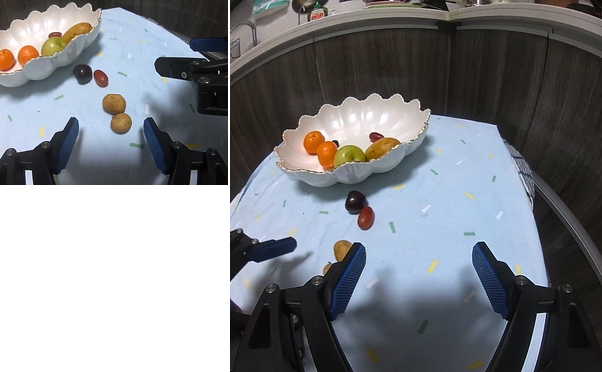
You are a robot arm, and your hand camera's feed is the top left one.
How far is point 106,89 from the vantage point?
0.595 ft

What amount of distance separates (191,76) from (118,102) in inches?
3.37

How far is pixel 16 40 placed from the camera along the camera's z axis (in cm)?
24.8

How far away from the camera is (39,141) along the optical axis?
13.1 centimetres

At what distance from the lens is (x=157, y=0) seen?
339mm

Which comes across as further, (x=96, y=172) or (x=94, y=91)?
(x=94, y=91)

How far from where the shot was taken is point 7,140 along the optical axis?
0.410ft

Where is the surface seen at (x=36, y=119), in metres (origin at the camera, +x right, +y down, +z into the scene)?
(-0.104, 0.037, 0.150)

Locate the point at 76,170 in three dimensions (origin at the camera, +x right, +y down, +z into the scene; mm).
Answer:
(-39, 82, 114)

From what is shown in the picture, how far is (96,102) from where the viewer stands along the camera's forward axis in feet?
0.550

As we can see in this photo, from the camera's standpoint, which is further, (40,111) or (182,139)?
(40,111)

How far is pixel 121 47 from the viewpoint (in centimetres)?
24.4

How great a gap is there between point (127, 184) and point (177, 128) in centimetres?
8.7

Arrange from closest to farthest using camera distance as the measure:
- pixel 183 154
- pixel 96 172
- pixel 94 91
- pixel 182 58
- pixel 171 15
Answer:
pixel 183 154 < pixel 182 58 < pixel 96 172 < pixel 94 91 < pixel 171 15

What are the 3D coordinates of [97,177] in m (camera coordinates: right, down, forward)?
(-0.016, 0.085, 0.110)

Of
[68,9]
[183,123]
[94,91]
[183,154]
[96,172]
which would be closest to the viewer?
[183,154]

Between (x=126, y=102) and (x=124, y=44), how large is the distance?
13.6 centimetres

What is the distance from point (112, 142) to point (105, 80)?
8.5cm

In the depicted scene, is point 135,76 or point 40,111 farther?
point 135,76

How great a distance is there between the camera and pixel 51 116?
15.4cm

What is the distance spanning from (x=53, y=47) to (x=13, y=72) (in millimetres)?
76

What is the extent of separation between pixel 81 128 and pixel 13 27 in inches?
12.94

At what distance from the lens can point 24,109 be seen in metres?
0.157
